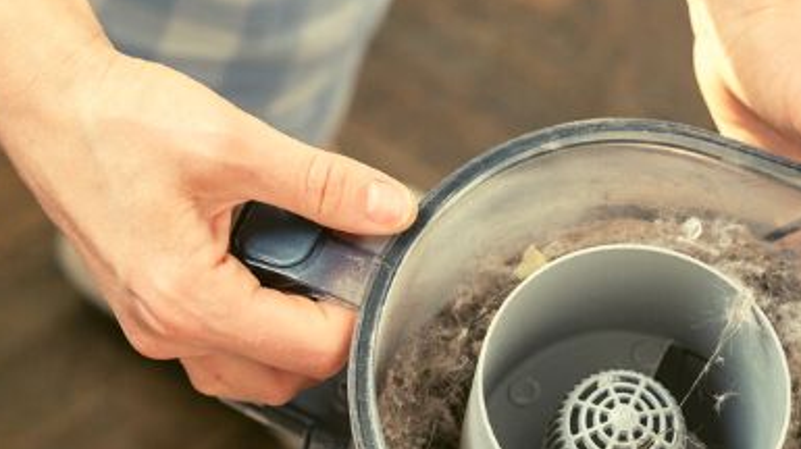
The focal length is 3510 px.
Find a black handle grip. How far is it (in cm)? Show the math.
Position in the image: (304, 275)
Edges: (290, 213), (323, 445)
Apparent span = √((323 − 290)² + (445 − 213)²) = 234 px
Actual span ≈ 7.6 cm
Distance from the camera = focal length × actual span ÷ apparent span = 3510 × 7.6 ÷ 234 = 114.0 cm
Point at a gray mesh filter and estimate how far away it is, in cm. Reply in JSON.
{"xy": [616, 445], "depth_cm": 111.1}
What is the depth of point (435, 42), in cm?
189.7
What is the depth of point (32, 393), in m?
1.640
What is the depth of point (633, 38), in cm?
192.3
